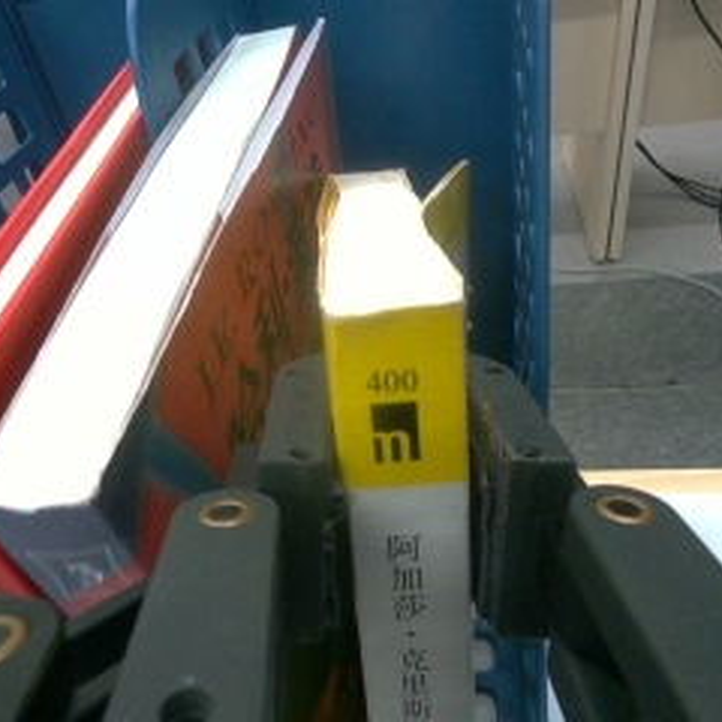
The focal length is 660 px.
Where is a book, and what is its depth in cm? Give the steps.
Position in the image: (395, 425)
Endpoints: (337, 451), (466, 441)
Apparent span = sqrt((466 - 337)^2 + (451 - 441)^2) = 129 px
Real span ≈ 1.5 cm
Distance = focal length * real span / apparent span = 660 * 1.5 / 129 = 7.7 cm
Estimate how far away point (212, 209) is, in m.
0.116
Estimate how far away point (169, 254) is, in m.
0.106
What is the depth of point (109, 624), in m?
0.064
